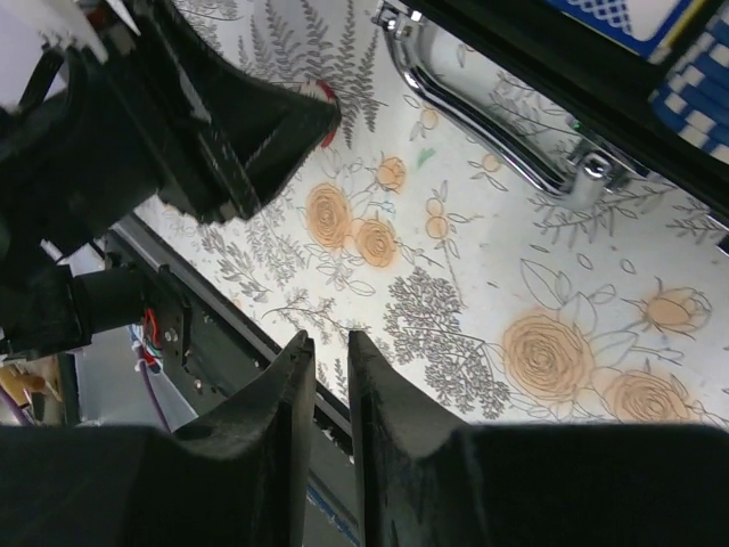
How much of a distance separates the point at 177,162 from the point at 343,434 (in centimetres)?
21.7

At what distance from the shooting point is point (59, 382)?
2.728 feet

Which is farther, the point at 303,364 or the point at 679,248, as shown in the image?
the point at 679,248

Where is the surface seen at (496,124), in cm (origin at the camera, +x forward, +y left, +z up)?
(20.9, -5.4, 6.2)

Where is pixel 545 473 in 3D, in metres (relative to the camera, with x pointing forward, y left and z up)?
(0.032, -0.012, -0.013)

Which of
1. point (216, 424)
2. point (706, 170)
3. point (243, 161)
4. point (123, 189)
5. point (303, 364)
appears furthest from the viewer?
point (243, 161)

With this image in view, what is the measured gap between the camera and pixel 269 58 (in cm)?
30.9

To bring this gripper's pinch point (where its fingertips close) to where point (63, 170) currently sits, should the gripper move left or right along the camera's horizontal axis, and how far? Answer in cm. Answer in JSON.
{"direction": "left", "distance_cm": 10.6}

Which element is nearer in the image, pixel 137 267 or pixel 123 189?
pixel 123 189

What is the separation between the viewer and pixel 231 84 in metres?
0.215

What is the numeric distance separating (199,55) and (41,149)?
7.1 cm

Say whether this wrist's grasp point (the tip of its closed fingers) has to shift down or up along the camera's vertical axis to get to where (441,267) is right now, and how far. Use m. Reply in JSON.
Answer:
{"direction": "up", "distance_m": 0.023}

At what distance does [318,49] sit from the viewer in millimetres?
278

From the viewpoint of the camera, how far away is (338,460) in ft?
1.116

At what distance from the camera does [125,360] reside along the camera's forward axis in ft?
2.039

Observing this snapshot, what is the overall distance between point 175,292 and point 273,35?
261 mm

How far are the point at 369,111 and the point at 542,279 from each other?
0.124 metres

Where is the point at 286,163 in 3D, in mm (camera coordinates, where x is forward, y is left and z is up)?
(252, 40, 56)

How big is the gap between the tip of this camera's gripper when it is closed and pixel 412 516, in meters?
0.098

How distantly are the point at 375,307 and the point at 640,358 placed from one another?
137 millimetres

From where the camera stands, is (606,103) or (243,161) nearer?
(606,103)

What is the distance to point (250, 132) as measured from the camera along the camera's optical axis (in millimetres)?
231

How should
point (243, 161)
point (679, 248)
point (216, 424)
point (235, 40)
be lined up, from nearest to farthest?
point (216, 424), point (679, 248), point (243, 161), point (235, 40)

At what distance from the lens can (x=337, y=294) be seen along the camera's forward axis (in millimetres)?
307

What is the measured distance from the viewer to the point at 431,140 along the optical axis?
23.9 cm

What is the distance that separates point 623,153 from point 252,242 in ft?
0.872

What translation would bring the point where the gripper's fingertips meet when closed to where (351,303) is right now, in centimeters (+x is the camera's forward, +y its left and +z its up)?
(15.2, -0.2, 0.2)
